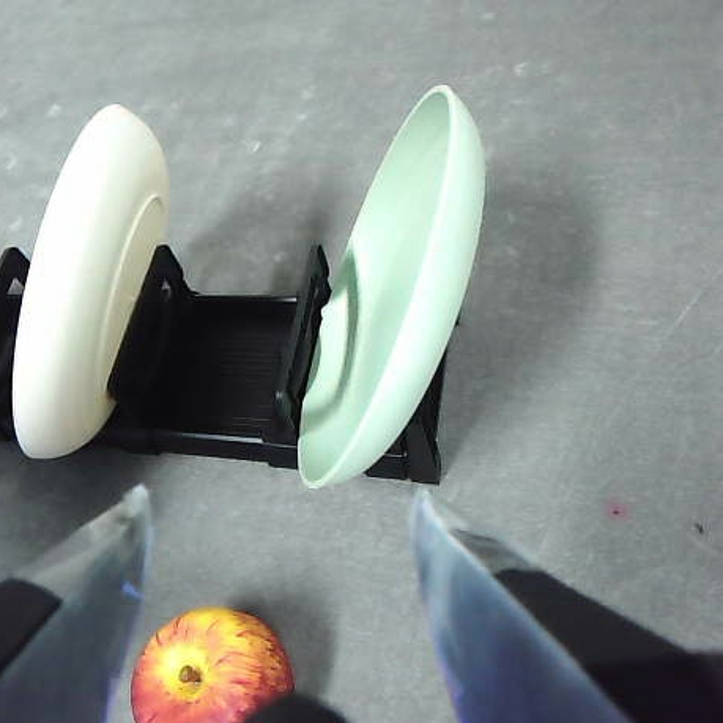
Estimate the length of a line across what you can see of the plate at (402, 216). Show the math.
True size ≈ 16.5 cm
Opposite edges: (325, 483), (466, 109)
Apparent size = √((466 - 325)² + (483 - 109)²) = 400 px
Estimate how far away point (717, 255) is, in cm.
41.4
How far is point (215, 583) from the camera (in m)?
0.402
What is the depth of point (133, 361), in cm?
41.7
